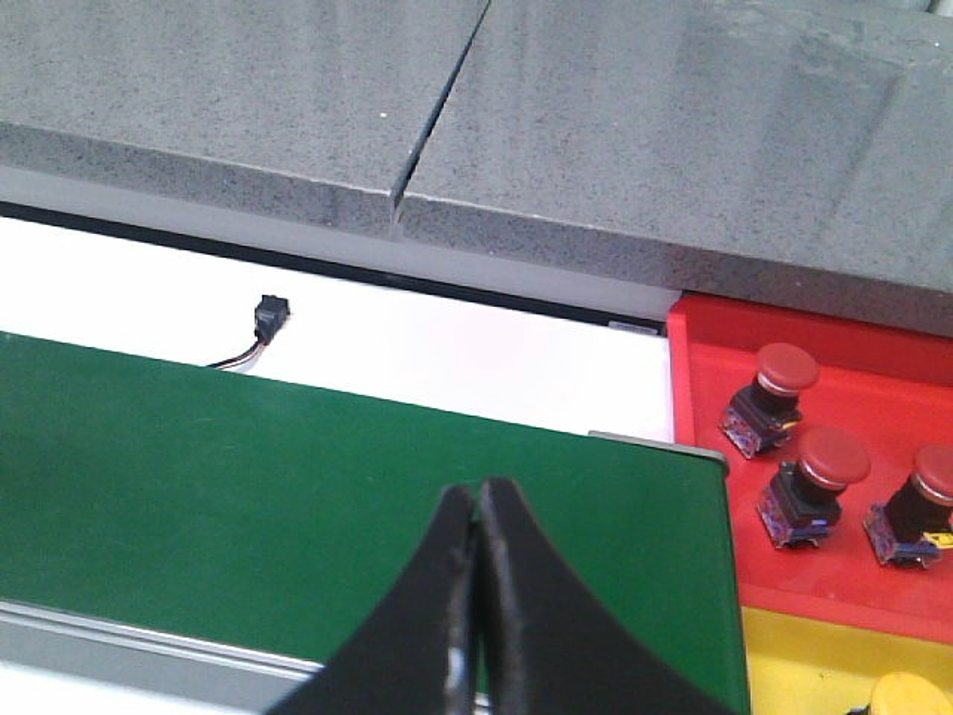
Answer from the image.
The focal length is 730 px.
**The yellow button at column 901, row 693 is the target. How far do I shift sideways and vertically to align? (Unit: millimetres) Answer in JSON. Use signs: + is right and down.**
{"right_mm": 180, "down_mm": 181}

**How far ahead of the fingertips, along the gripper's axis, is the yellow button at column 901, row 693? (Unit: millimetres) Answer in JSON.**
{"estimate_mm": 146}

